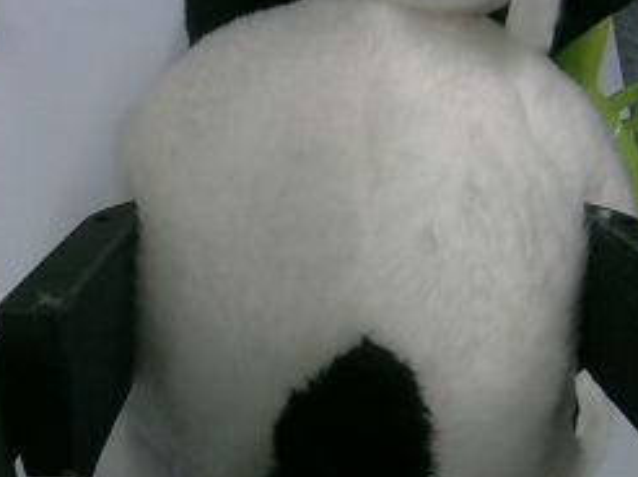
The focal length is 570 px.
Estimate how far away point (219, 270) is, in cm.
7.4
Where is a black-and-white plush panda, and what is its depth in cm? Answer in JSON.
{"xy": [369, 156], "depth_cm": 7.3}
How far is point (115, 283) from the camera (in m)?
0.08
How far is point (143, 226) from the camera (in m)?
0.09
